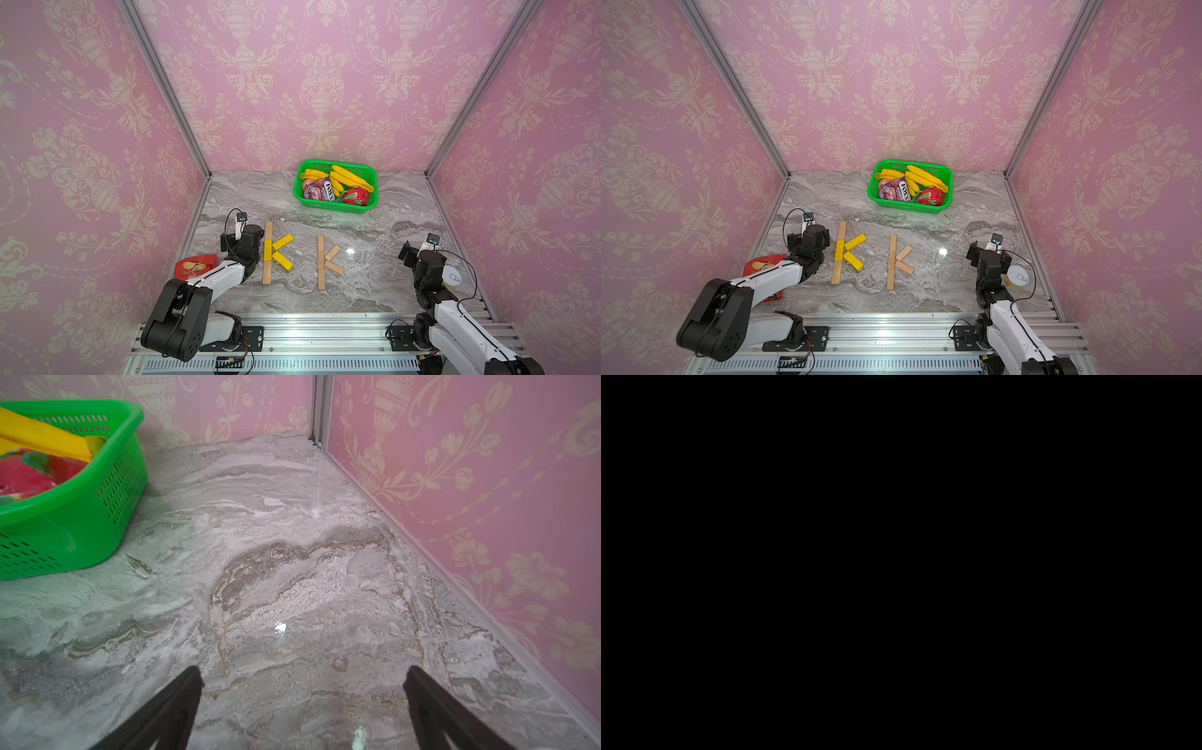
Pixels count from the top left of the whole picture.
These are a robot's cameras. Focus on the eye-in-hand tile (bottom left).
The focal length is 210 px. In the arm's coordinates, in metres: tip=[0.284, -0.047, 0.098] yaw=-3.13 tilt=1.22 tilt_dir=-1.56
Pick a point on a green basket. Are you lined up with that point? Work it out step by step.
Green basket: pixel (82, 511)
Where the gripper would land, going straight down: (300, 715)
Error right in the image ≈ -0.209 m
Error up in the image ≈ 0.136 m
Image right, in the arm's axes = (cos(yaw), sin(yaw)) = (cos(-3.13), sin(-3.13)) = (-1.000, -0.012)
Image up, in the arm's axes = (-sin(yaw), cos(yaw)) = (0.012, -1.000)
Move = error right × image right + error up × image up = -0.209 × (-1.000, -0.012) + 0.136 × (0.012, -1.000) = (0.211, -0.133) m
Target = tip + move = (0.284, -0.047) + (0.211, -0.133) = (0.495, -0.180) m
Length of the move = √(0.211² + (-0.133)²) = 0.249 m
Lined up (within 0.02 m)? 0.249 ≥ 0.02, so no
